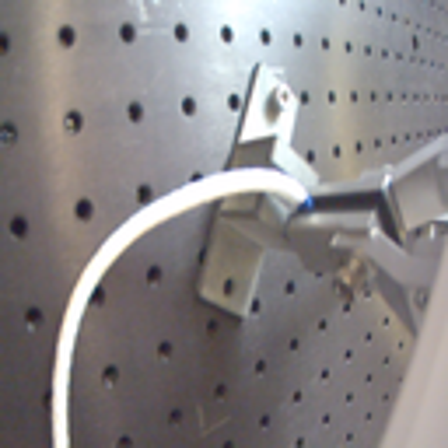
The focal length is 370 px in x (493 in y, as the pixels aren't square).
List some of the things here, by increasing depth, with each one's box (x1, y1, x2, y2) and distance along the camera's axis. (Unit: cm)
- white cable: [52, 168, 308, 448]; 12.6 cm
- silver metal bracket: [200, 66, 318, 318]; 15.3 cm

